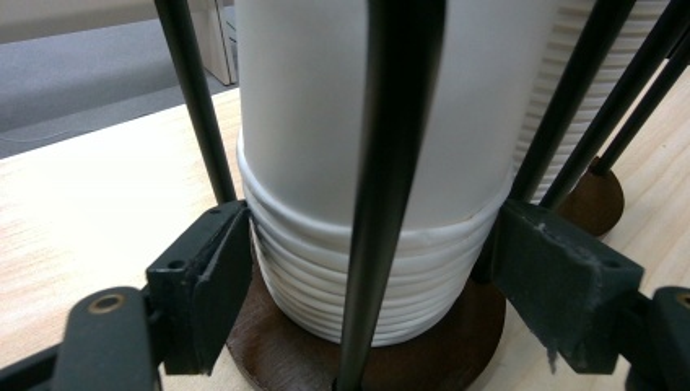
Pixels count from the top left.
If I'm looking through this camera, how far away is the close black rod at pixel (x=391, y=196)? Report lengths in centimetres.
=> 3.5 cm
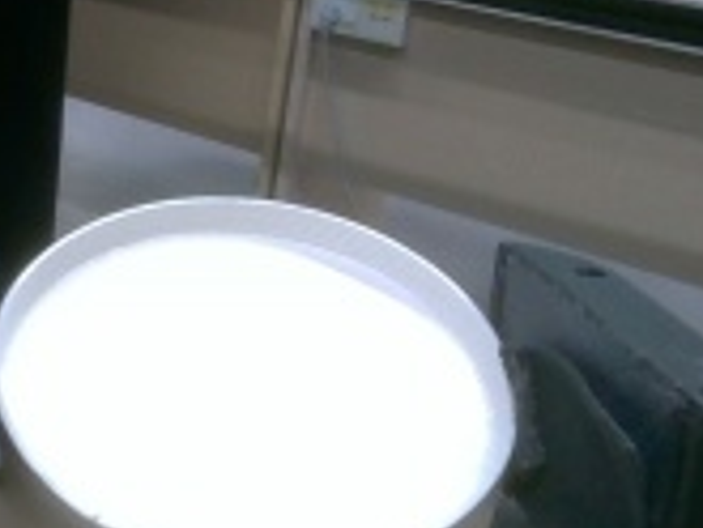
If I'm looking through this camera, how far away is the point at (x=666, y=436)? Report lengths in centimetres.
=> 7.8 cm
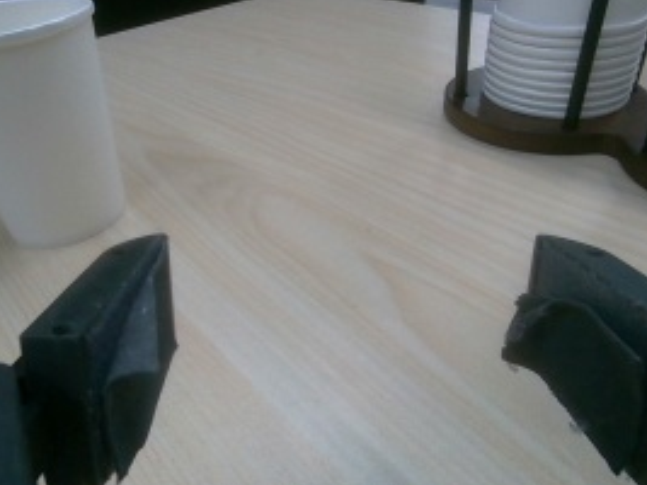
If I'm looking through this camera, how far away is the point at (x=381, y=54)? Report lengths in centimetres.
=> 40.6 cm
